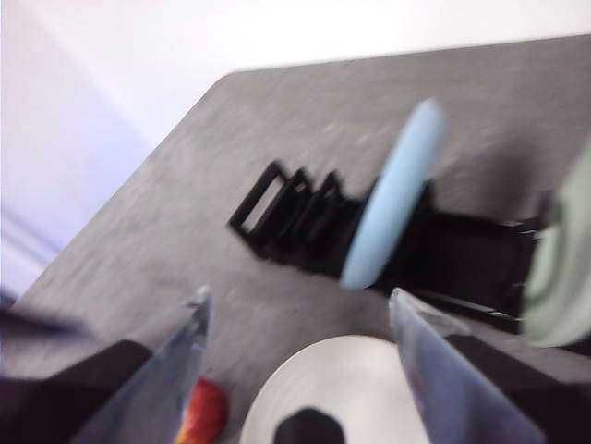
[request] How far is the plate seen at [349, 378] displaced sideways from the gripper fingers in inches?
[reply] 1.8 right
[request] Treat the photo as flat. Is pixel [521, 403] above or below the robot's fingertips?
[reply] below
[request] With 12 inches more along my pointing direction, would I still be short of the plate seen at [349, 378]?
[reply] no
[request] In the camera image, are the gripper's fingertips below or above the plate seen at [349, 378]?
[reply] above
